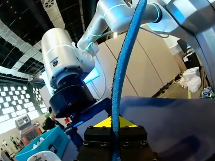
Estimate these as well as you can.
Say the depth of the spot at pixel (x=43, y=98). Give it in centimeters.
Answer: approximately 216.4 centimeters
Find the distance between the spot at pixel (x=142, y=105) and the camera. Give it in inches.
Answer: approximately 19.7 inches
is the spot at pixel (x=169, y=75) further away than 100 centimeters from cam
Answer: yes
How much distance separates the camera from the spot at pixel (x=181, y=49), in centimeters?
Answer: approximately 187.5 centimeters
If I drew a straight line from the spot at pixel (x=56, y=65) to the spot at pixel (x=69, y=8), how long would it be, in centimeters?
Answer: approximately 483.4 centimeters
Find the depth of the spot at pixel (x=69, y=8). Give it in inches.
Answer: approximately 125.7 inches
